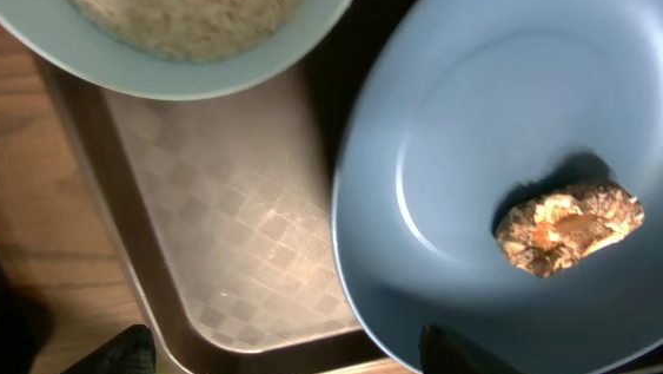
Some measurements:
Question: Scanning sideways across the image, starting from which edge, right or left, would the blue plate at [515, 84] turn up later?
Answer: left

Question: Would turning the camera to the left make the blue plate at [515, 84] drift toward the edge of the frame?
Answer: yes

